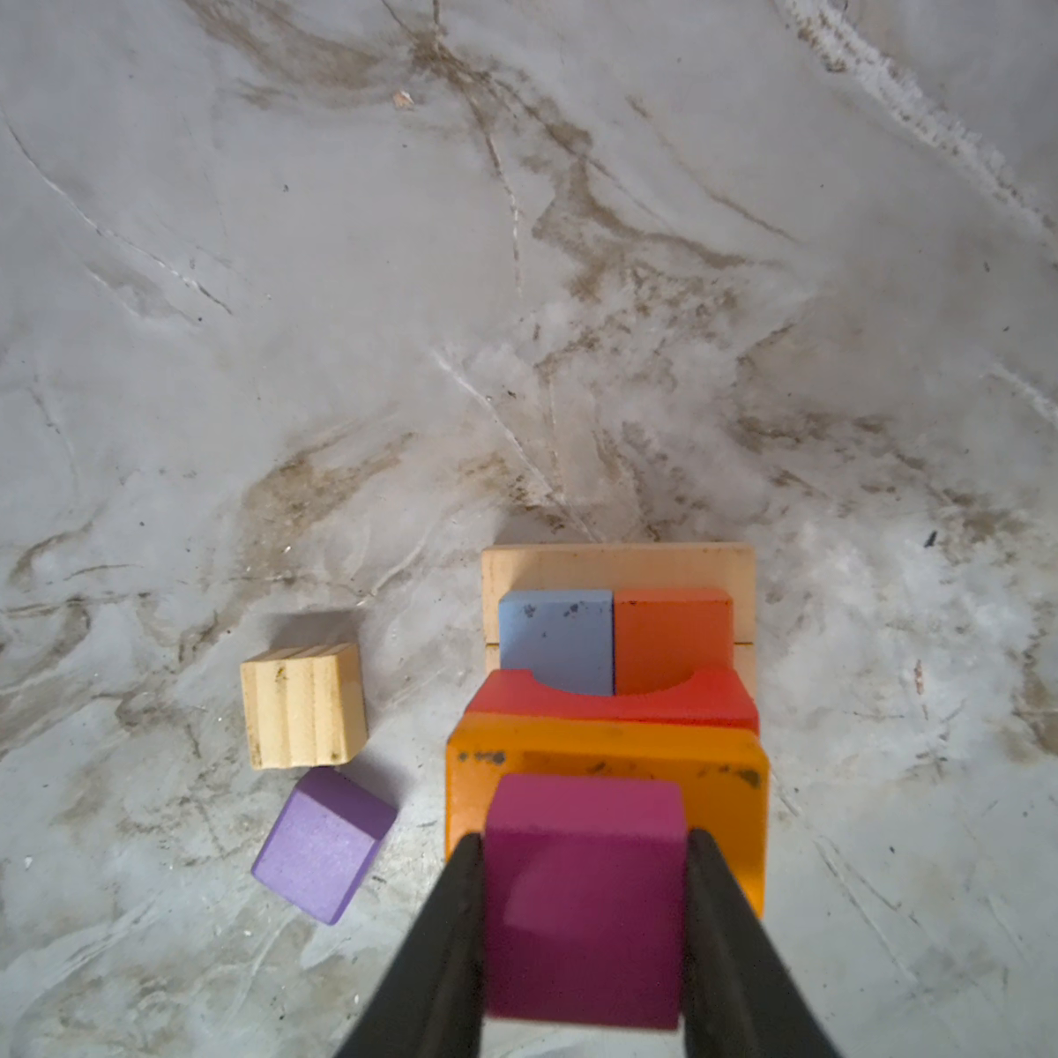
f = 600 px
Measured against the purple cube @ (323, 843), the light blue block @ (556, 642) falls to the right in the image.
Carrying the orange-red block @ (671, 637) to the purple cube @ (323, 843) means a horizontal move to the left in the frame.
Pushing the magenta cube @ (581, 897) to the purple cube @ (323, 843) moves it, in depth from the camera, farther
